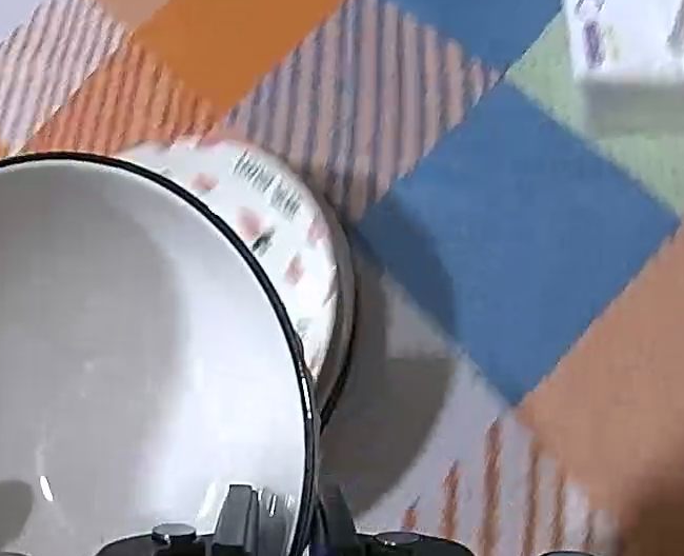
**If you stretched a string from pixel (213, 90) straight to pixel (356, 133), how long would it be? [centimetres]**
Approximately 11 centimetres

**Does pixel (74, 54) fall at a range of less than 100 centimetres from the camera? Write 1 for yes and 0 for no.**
1

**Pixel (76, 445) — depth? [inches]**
Approximately 7 inches

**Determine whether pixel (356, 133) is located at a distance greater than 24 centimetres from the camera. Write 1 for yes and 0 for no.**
1

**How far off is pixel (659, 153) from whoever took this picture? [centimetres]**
Approximately 36 centimetres

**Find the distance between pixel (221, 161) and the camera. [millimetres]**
Approximately 387 millimetres

